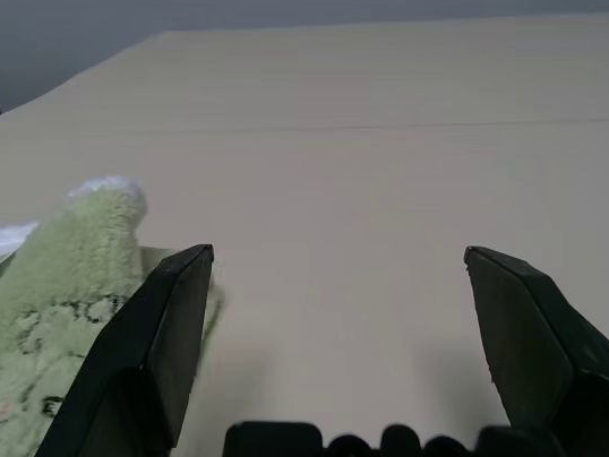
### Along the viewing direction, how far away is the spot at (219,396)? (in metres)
Approximately 0.163 metres.

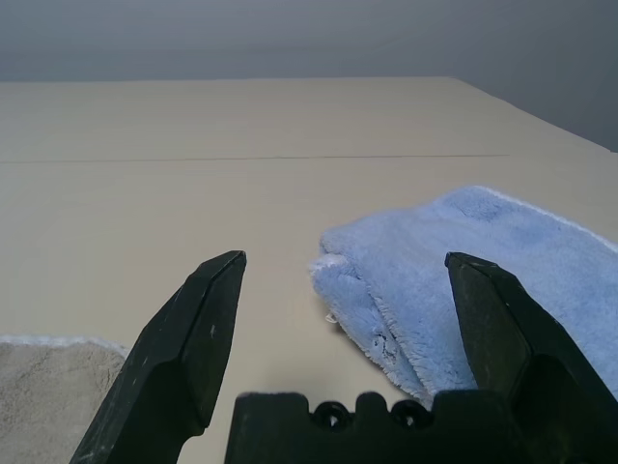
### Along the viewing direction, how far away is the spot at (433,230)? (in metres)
Approximately 0.239 metres.

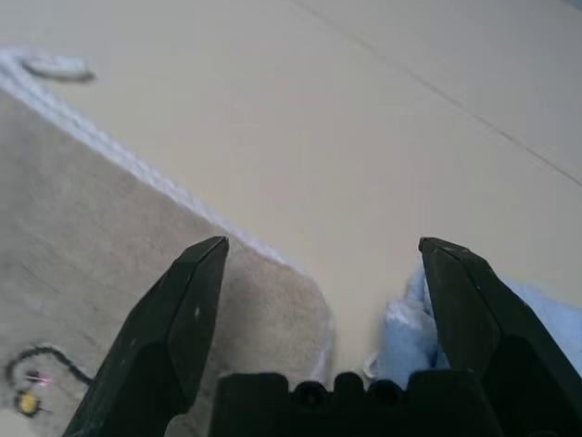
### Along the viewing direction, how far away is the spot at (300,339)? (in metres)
Approximately 0.168 metres.

